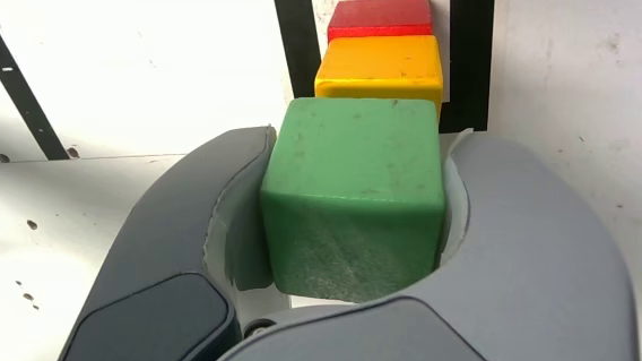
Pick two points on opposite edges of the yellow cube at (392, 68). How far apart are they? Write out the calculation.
True span: about 4.2 cm
Endpoints: (323, 58), (443, 76)
Span in pixels = sqrt((443 - 323)^2 + (76 - 58)^2) = 121 px
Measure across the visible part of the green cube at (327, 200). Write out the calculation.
True span: about 3.8 cm
Endpoints: (261, 200), (444, 200)
Span in pixels = 444 - 261 = 183 px
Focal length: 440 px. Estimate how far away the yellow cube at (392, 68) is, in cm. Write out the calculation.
Distance = focal length * true span / span in pixels = 440 * 4.2 / 121 = 15.3 cm
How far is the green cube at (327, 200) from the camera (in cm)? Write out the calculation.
Distance = focal length * true span / span in pixels = 440 * 3.8 / 183 = 9.1 cm
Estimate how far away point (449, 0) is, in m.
0.194
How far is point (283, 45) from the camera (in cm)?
22.4
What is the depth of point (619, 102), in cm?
20.3
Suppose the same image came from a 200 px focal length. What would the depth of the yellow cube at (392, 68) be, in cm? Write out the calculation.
Distance = focal length * true span / span in pixels = 200 * 4.2 / 121 = 6.9 cm
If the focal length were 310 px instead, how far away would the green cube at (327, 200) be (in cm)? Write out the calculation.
Distance = focal length * true span / span in pixels = 310 * 3.8 / 183 = 6.4 cm
